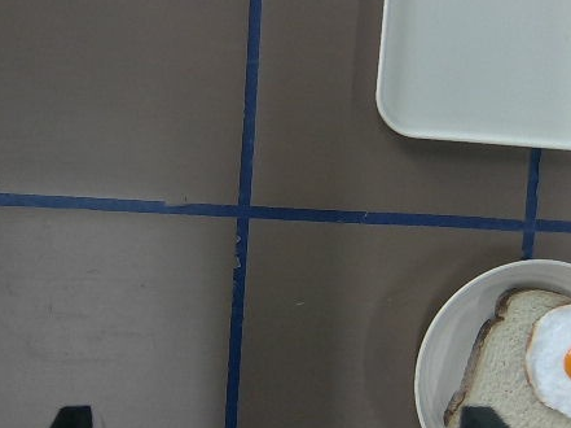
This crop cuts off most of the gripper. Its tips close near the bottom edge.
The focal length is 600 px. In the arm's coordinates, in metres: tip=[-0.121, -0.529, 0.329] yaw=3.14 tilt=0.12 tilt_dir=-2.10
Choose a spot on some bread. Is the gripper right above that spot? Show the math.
Bread: pixel (496, 384)
Going straight down, the gripper lands at: (220, 271)
Error right in the picture ≈ 0.222 m
Error up in the picture ≈ -0.096 m
Picture right, in the arm's axes = (cos(yaw), sin(yaw)) = (cos(3.14), sin(3.14)) = (-1.000, 0.002)
Picture up, in the arm's axes = (-sin(yaw), cos(yaw)) = (-0.002, -1.000)
Move = error right × picture right + error up × picture up = 0.222 × (-1.000, 0.002) + (-0.096) × (-0.002, -1.000) = (-0.222, 0.096) m
Target = tip + move = (-0.121, -0.529) + (-0.222, 0.096) = (-0.343, -0.433) m
Length of the move = √((-0.222)² + 0.096²) = 0.242 m
Lined up (within 0.02 m)? 0.242 ≥ 0.02, so no
